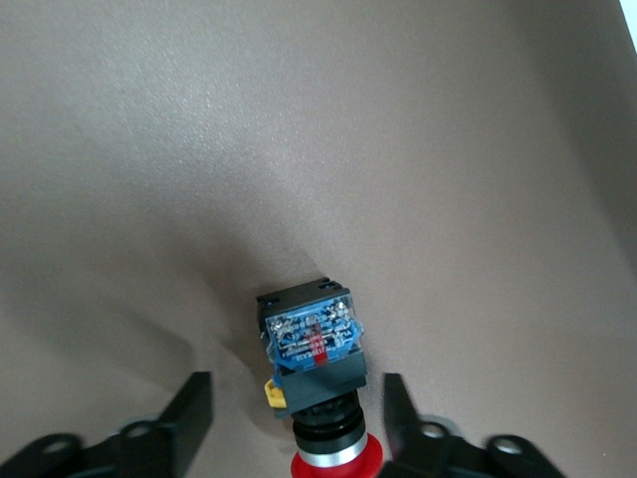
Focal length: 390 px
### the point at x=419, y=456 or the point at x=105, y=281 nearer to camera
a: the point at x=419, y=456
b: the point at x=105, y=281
a

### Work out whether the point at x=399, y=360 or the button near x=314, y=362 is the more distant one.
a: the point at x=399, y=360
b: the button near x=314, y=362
a

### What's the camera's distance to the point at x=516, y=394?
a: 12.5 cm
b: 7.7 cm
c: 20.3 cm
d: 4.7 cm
c

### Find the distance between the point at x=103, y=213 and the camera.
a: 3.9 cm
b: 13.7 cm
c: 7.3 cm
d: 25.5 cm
b

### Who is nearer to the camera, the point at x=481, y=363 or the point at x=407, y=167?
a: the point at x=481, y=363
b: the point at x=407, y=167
b

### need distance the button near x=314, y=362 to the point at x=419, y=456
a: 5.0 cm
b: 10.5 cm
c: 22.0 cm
a

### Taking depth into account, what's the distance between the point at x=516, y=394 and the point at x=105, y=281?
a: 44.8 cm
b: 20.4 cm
b

